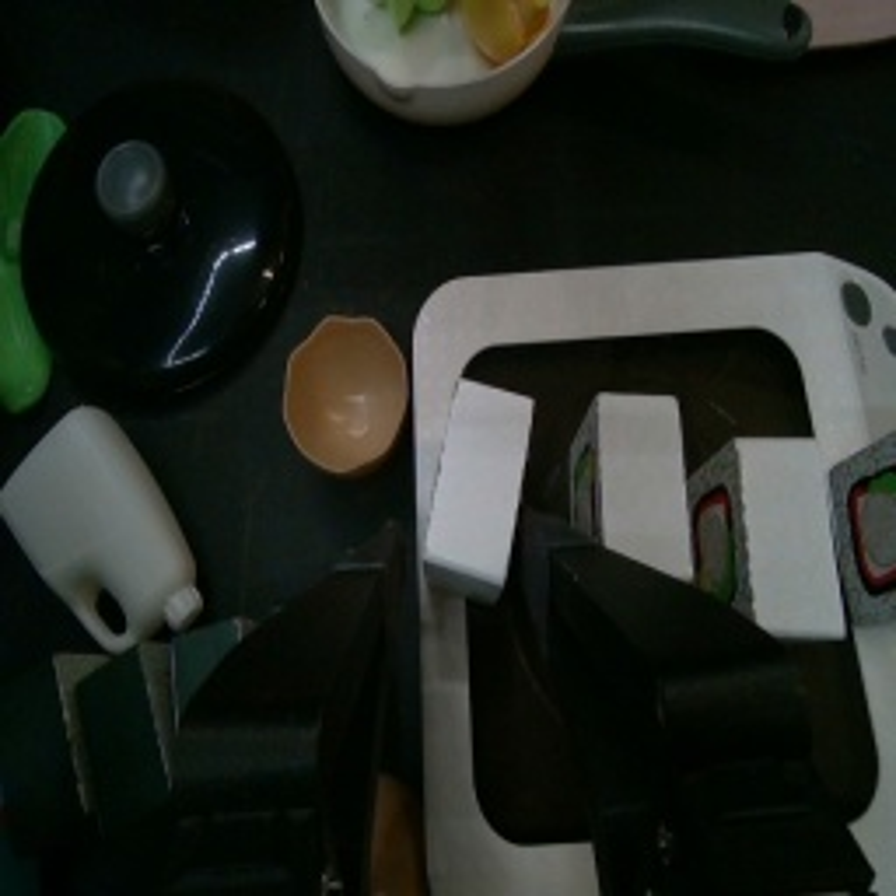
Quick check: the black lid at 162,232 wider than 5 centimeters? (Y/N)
Y.
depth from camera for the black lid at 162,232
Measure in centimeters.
I'd estimate 20.8 centimeters.
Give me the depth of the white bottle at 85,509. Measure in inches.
7.2 inches.
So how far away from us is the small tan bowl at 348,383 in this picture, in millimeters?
Maybe 204 millimeters.
